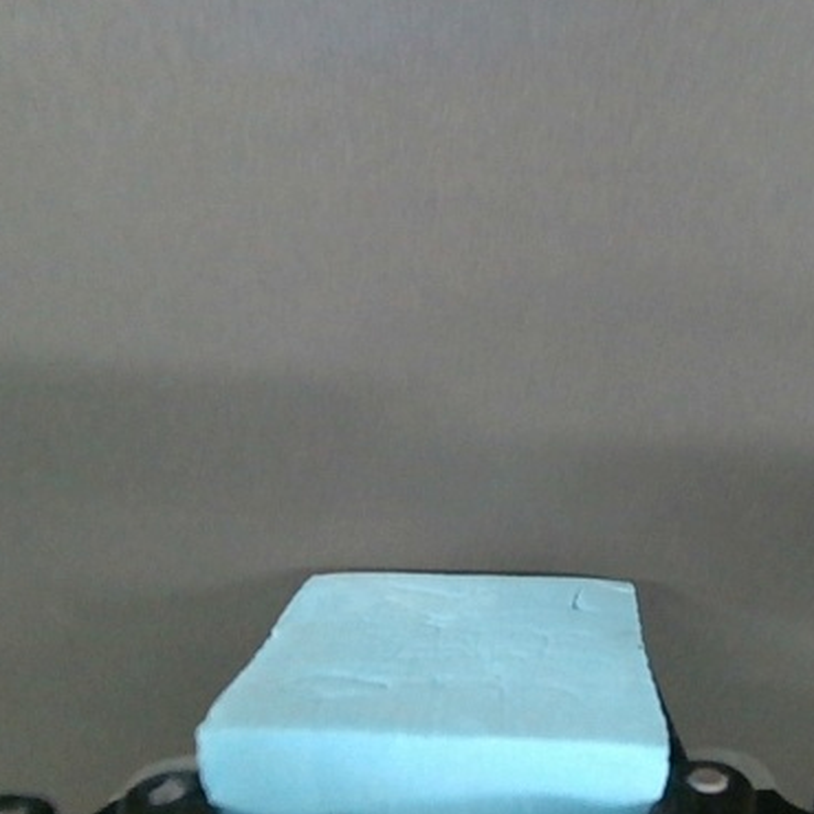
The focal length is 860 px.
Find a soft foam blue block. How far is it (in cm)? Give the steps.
Position in the image: (436, 753)
Endpoints: (201, 757), (667, 753)
Apparent size = sqrt((667 - 201)^2 + (757 - 753)^2) = 466 px
True size: about 5.9 cm
Distance from the camera = focal length * true size / apparent size = 860 * 5.9 / 466 = 10.9 cm
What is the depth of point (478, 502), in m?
0.159
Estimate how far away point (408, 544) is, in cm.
16.2
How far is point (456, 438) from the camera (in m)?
0.157
